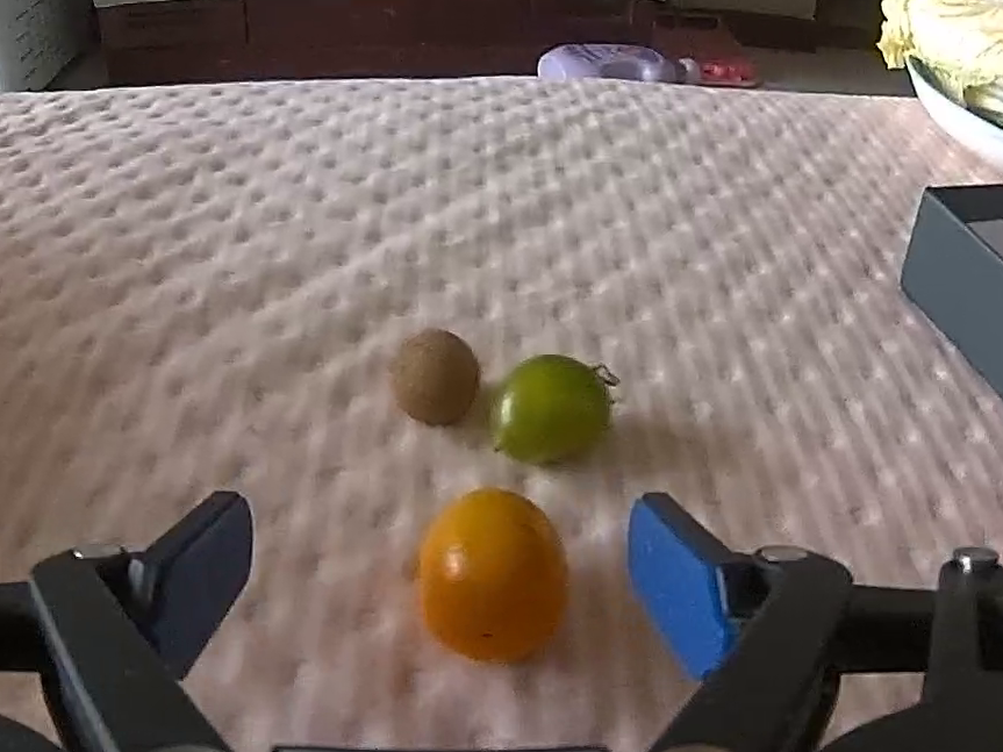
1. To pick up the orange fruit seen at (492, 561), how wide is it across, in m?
0.030 meters
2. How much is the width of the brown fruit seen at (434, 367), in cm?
2.4 centimeters
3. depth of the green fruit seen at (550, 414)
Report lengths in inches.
8.5 inches
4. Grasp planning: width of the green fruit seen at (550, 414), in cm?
3.0 centimeters
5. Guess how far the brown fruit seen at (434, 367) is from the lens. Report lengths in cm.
23.3 centimeters
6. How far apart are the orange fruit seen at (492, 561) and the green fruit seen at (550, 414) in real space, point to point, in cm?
6.3 centimeters
